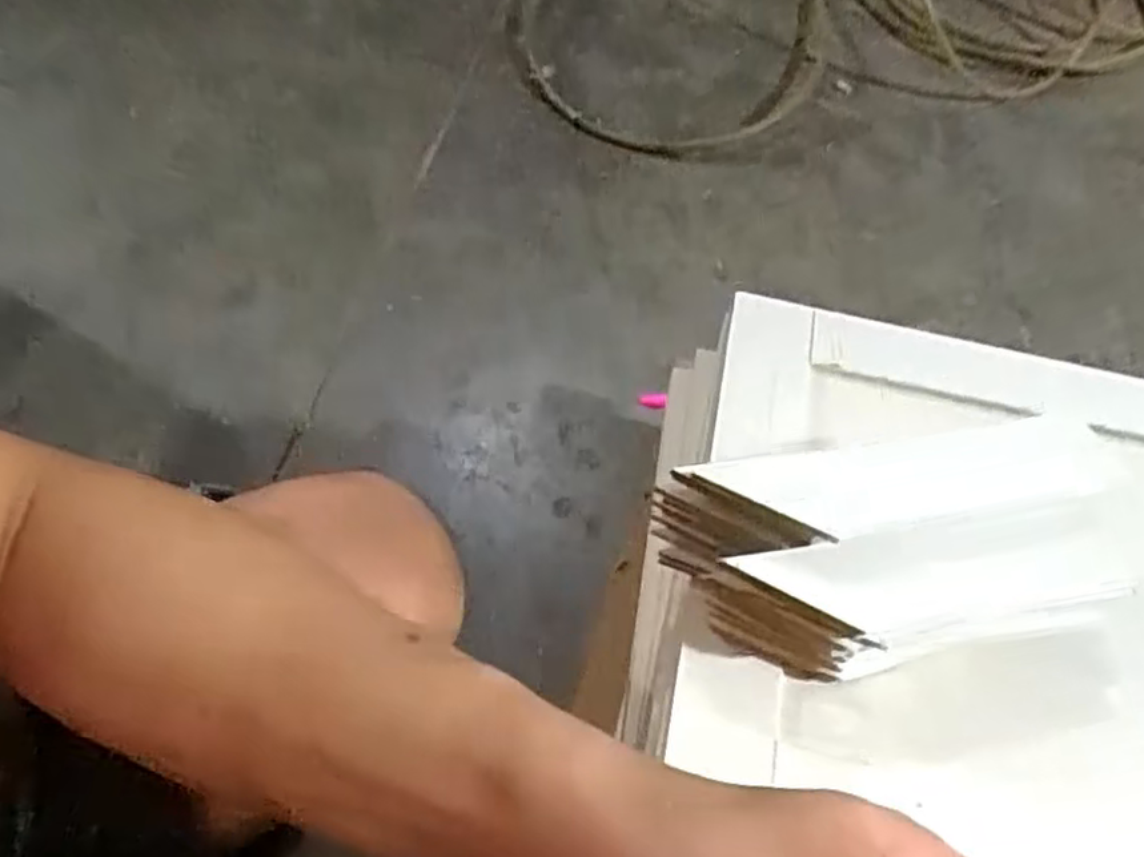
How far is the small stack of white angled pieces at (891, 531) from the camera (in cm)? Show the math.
Edge pixels: (652, 531), (1111, 467)
True span ≈ 19.9 cm
Span in the image = √((1111 - 652)² + (531 - 467)²) = 463 px
Focal length ≈ 860 px
Distance = focal length × true span / span in the image = 860 × 19.9 / 463 = 37.0 cm
